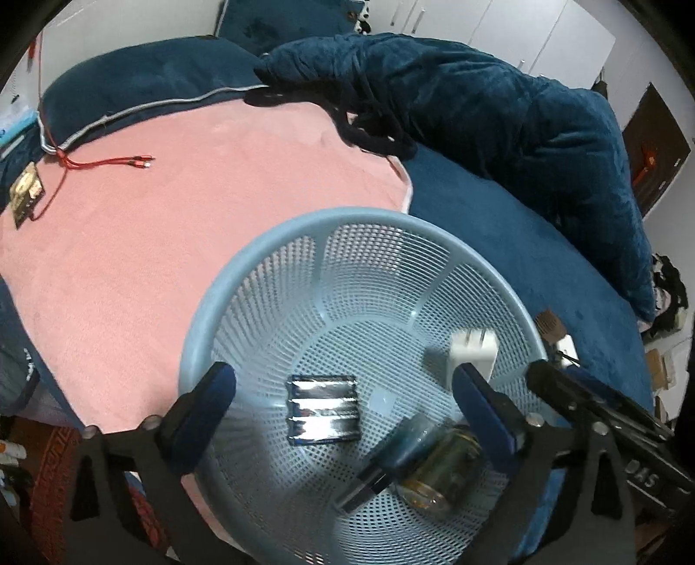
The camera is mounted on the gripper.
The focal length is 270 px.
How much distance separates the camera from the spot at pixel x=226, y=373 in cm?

9.6 cm

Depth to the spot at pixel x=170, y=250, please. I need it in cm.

20.2 cm

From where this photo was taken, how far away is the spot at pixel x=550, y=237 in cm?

52.9 cm

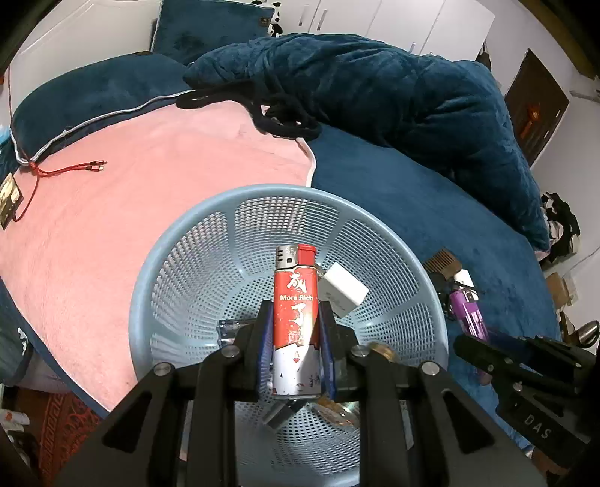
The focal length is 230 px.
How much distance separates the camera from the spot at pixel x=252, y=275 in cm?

23.4 cm

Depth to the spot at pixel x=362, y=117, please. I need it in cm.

56.4 cm

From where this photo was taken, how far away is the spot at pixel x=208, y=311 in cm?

19.6 cm

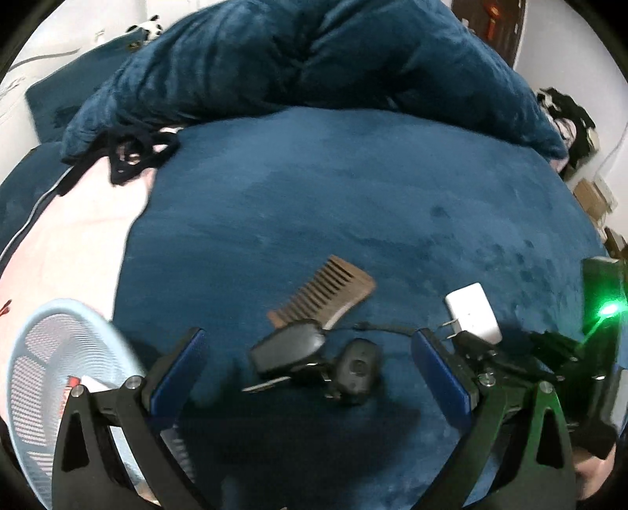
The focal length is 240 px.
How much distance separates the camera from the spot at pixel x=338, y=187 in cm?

30.2 cm

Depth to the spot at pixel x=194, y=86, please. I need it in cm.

36.8 cm

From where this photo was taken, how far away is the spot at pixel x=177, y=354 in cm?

8.0 cm

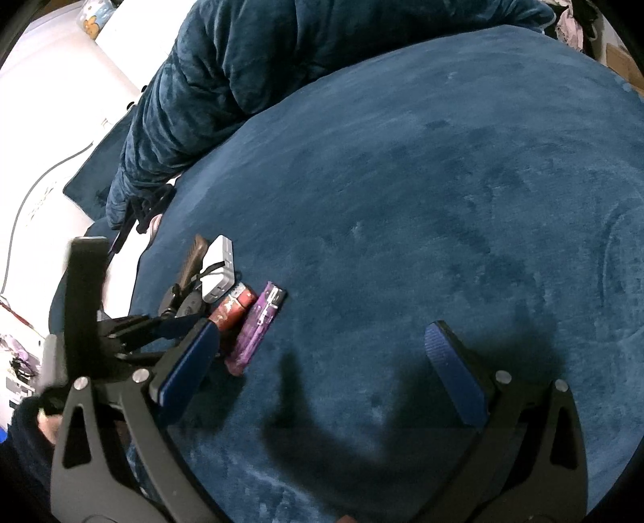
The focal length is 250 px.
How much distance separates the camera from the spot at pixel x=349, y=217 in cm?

18.5 cm

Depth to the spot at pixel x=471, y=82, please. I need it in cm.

20.0 cm

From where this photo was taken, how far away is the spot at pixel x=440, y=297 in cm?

11.8 cm

